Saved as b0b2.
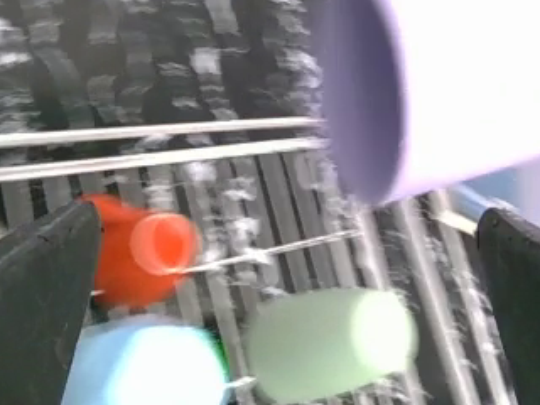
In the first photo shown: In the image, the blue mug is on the left.
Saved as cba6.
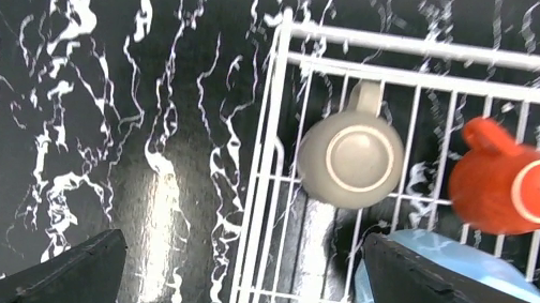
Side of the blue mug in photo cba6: right.
